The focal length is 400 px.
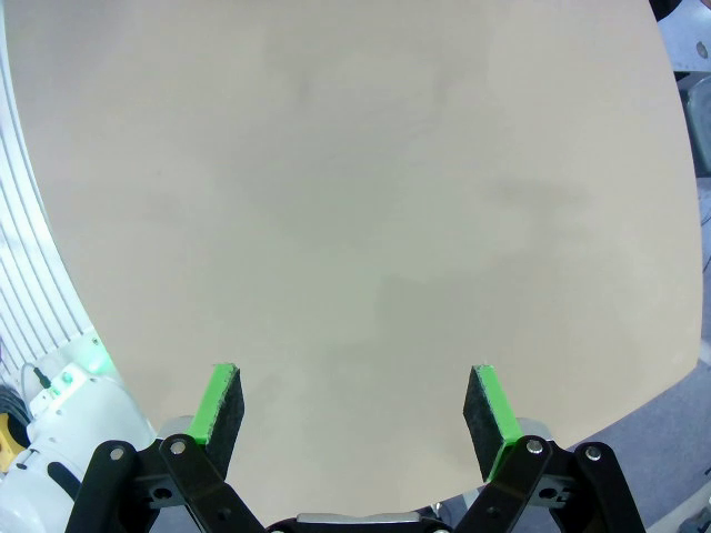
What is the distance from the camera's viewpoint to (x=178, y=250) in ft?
0.961

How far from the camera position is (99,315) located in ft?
0.994

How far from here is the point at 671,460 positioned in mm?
1614

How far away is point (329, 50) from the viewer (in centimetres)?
25.9

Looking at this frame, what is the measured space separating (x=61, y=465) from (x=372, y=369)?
344 mm

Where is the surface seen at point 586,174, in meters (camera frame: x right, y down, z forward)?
(0.195, -0.087, 0.296)

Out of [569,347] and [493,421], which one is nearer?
[493,421]

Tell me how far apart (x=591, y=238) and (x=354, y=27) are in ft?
0.864

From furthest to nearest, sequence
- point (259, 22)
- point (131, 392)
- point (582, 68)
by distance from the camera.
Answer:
point (131, 392) → point (582, 68) → point (259, 22)

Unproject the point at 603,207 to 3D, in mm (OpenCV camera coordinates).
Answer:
(218, -62, 305)

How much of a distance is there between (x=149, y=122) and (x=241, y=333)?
184 millimetres

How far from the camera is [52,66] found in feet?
0.783

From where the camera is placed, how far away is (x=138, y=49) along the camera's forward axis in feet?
0.806

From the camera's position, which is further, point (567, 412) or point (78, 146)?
point (567, 412)

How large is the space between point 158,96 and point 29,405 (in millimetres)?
510

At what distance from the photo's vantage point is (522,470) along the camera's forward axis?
0.263ft

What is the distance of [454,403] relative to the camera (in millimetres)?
349

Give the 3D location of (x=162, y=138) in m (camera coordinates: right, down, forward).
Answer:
(-0.148, -0.105, 0.268)

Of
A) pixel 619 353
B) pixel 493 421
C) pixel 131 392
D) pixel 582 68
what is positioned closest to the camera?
pixel 493 421

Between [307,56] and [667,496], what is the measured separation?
295.3 centimetres

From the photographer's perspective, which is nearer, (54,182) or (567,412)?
(54,182)

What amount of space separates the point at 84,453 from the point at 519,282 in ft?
1.569

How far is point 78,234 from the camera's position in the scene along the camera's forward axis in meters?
0.282
